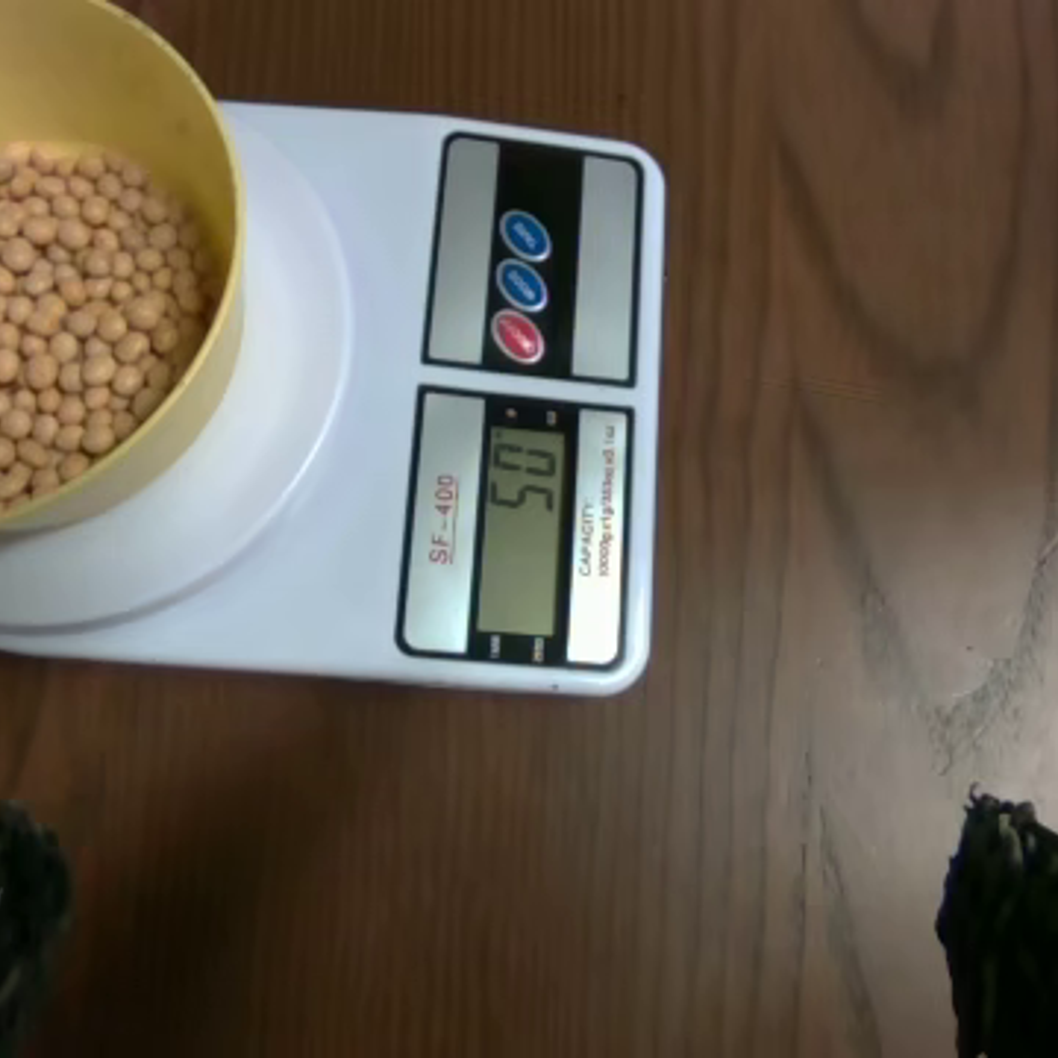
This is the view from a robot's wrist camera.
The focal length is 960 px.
Query: To slide the beans at 7,295 toward the centre of the photo, which side of it should I push, right or left?
(a) left
(b) right
Result: (a)
Query: Suppose a robot labels objects in order along a horizontal pass, and the beans at 7,295 gets a later label than the display at 521,515. Did it start at the right or left?
(a) right
(b) left
Result: (a)
